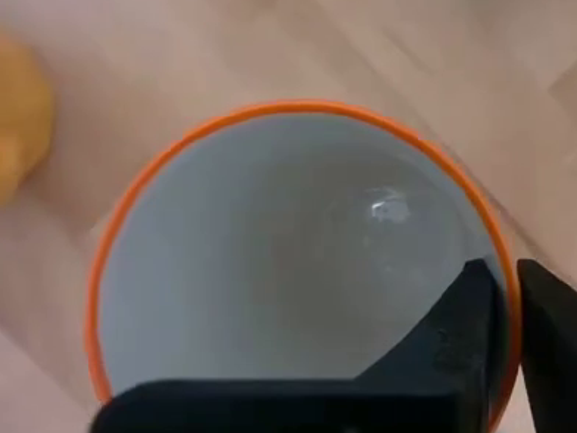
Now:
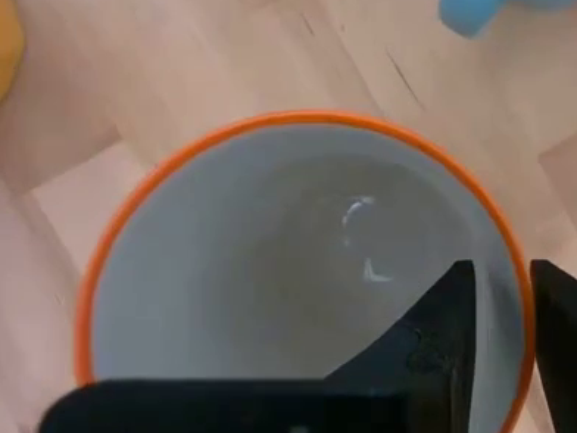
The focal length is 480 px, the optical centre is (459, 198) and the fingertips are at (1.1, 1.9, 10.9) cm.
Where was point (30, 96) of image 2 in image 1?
[70, 142]
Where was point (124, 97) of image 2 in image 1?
[153, 124]
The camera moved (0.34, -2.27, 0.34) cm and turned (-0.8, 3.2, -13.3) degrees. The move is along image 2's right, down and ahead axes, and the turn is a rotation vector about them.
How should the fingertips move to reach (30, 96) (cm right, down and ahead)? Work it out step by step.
Match in image 1: (70, 142)
Lens distortion: small
Corrected for the turn = (70, 142) rotated by (0.8, -3.2, 13.3) degrees = (48, 37)
Disparity in y = 37 − 96 = -59 px
Pixels from centre = 37 − 198 = -161 px
Depth = (focal length × move down − pixels from centre × move ahead) / disparity = (480 × (-2.27) − (-161) × 0.34) / (-59) = (-1089.6 − (-54.74)) / (-59) = -1034.86 / (-59) = 17.5 cm
Right of the camera ≈ -15.9 cm
Down from the camera ≈ -3.8 cm
From the fingertips = (right, down, depth) − fingertips = (-15.9, -3.8, 17.5) − (1.1, 1.9, 10.9) = (-17.0, -5.7, 6.6) cm
Between the fingers? no
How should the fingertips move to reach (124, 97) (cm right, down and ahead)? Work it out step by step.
Match in image 1: (153, 124)
Lens distortion: small
Corrected for the turn = (153, 124) rotated by (0.8, -3.2, 13.3) degrees = (140, 40)
Disparity in y = 40 − 97 = -57 px
Pixels from centre = 40 − 198 = -158 px
Depth = (focal length × move down − pixels from centre × move ahead) / disparity = (480 × (-2.27) − (-158) × 0.34) / (-57) = (-1089.6 − (-53.72)) / (-57) = -1035.88 / (-57) = 18.2 cm
Right of the camera ≈ -12.9 cm
Down from the camera ≈ -3.9 cm
From the fingertips = (right, down, depth) − fingertips = (-12.9, -3.9, 18.2) − (1.1, 1.9, 10.9) = (-14.0, -5.8, 7.3) cm
Between the fingers? no
